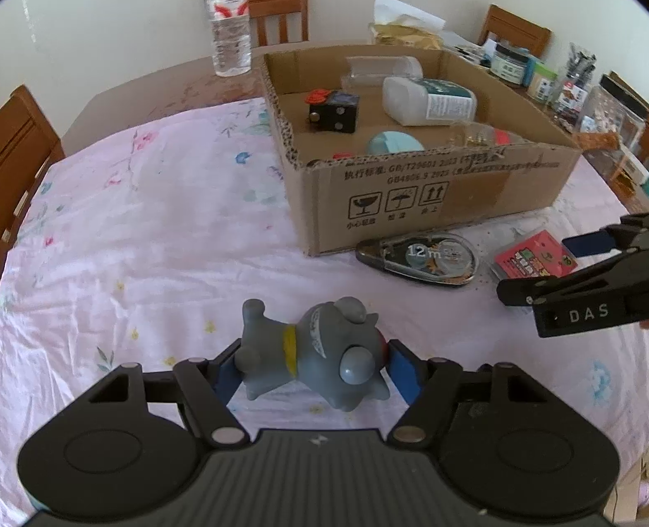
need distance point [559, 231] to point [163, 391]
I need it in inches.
12.6 inches

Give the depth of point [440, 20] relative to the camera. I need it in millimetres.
373 millimetres

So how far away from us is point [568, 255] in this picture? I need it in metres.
0.195 metres

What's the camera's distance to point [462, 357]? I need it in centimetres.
16.8 centimetres

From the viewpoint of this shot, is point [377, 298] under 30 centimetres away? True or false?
true

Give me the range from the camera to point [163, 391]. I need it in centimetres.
7.9 centimetres

